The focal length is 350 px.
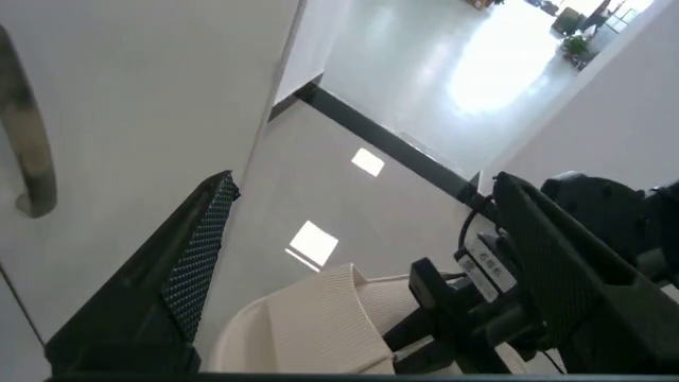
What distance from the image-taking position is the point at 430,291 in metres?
0.285

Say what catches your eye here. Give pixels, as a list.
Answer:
- handle (31, 149)
